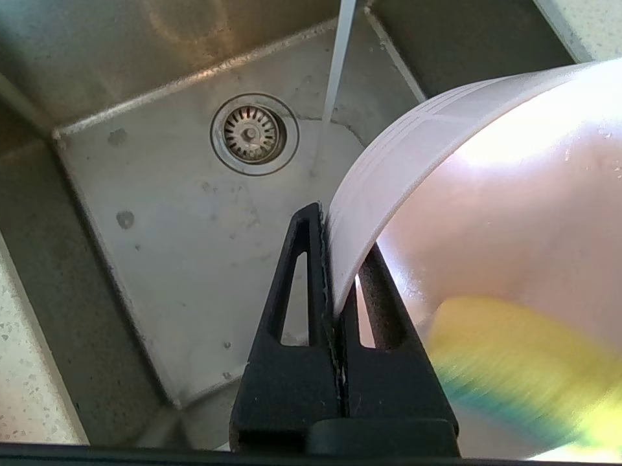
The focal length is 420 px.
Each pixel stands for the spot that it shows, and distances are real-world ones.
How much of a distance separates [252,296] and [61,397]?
26.5 centimetres

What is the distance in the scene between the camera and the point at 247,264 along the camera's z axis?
518 millimetres

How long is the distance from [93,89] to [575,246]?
0.511 meters

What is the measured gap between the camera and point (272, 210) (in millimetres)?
539

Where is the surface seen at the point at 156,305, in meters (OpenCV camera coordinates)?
(-0.185, 0.086, 0.490)

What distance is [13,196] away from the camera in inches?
13.42

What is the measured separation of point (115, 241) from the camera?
1.628 ft

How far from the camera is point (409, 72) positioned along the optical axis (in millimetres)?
609

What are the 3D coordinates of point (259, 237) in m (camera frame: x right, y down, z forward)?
(-0.065, 0.006, 0.528)

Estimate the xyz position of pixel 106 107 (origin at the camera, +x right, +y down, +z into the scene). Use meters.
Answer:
(-0.260, -0.161, 0.520)

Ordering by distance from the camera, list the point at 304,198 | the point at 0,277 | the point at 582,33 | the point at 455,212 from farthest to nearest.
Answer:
1. the point at 304,198
2. the point at 582,33
3. the point at 0,277
4. the point at 455,212

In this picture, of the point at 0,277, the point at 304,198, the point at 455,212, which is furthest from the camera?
the point at 304,198

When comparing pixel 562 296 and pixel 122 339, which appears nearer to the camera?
pixel 562 296

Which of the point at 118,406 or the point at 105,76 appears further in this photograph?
the point at 105,76

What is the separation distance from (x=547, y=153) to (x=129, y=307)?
0.458 meters

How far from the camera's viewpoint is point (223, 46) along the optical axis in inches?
21.36

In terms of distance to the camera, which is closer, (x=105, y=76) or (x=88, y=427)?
(x=88, y=427)

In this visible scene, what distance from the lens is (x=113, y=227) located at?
49.9 centimetres

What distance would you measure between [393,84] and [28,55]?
447mm

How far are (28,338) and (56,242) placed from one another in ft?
0.479

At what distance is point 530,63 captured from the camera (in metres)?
0.444

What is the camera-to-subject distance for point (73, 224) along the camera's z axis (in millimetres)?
459

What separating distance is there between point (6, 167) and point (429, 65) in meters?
0.505
